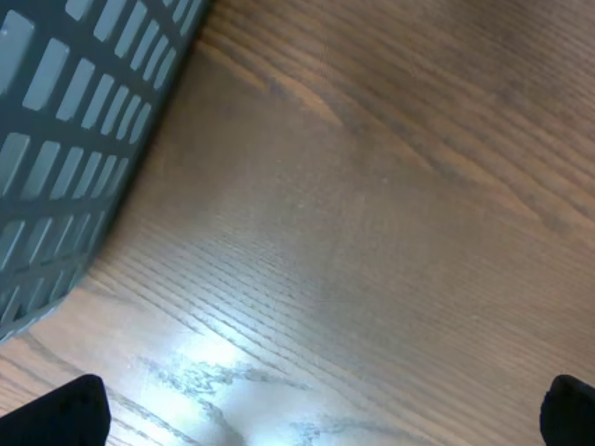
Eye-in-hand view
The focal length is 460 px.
Q1. the move, not forward, that aims the claw at the grey basket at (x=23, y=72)? Give it in m.
A1. left by 0.099 m / up by 0.057 m

